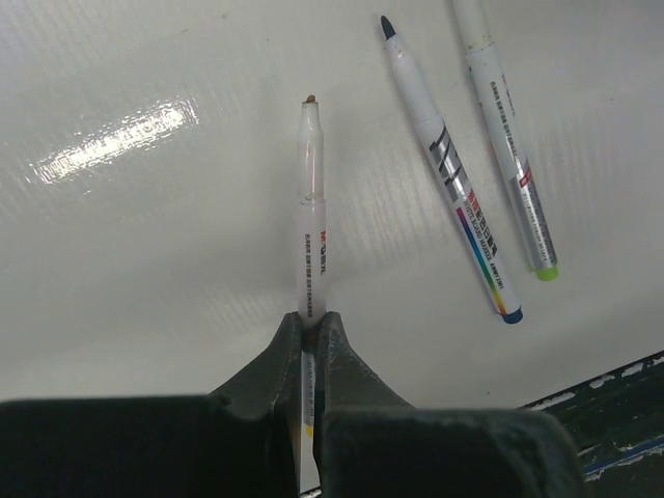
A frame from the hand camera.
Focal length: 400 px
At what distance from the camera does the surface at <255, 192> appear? 0.149 meters.
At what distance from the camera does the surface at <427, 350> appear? 0.189 meters.
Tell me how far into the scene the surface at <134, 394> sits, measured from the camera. 0.175 meters.
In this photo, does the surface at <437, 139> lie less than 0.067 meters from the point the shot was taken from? No.
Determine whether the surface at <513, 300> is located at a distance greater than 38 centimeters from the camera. No.
